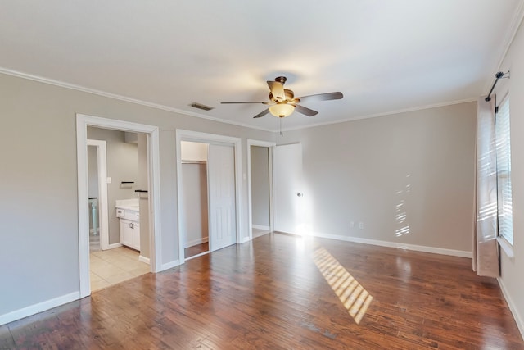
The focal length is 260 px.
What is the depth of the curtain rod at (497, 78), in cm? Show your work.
Endpoints: (509, 71), (484, 100)
Actual span ≈ 34.9 cm
Span in the image = sqrt((509 - 484)^2 + (100 - 71)^2) = 38 px
Depth = focal length * actual span / span in the image = 260 * 34.9 / 38 = 238.8 cm
